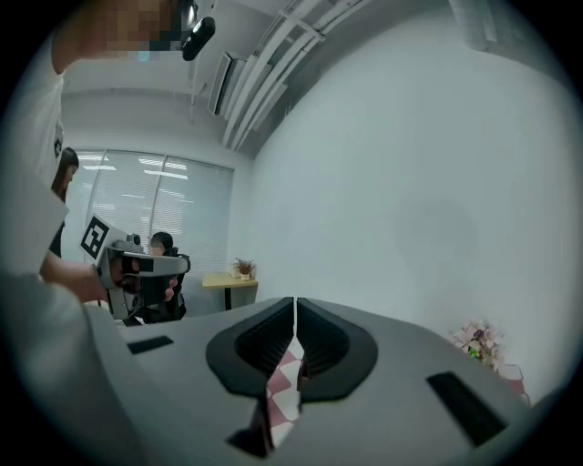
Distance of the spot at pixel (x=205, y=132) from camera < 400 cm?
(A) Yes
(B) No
(A)
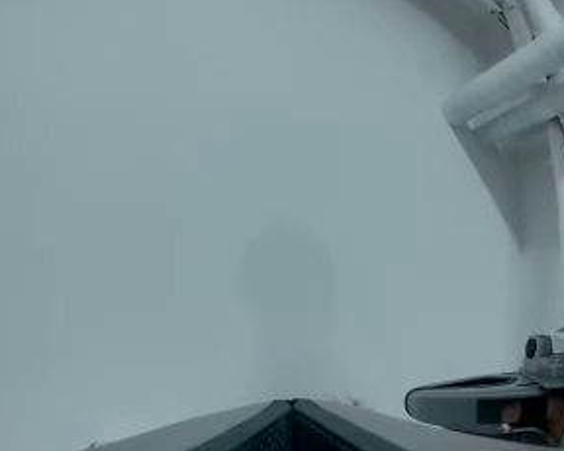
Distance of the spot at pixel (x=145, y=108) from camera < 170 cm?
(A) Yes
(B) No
(A)
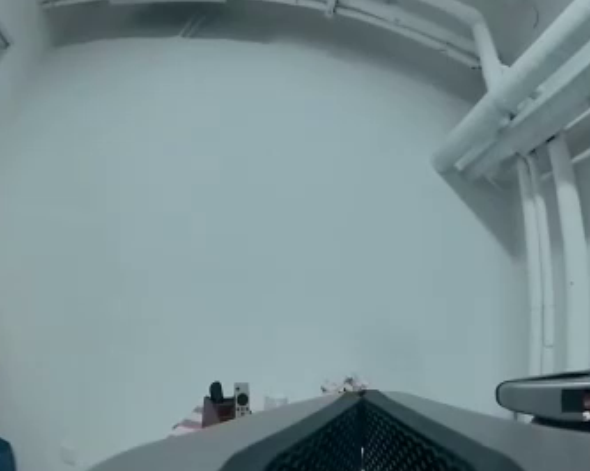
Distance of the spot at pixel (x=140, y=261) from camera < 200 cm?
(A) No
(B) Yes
(B)
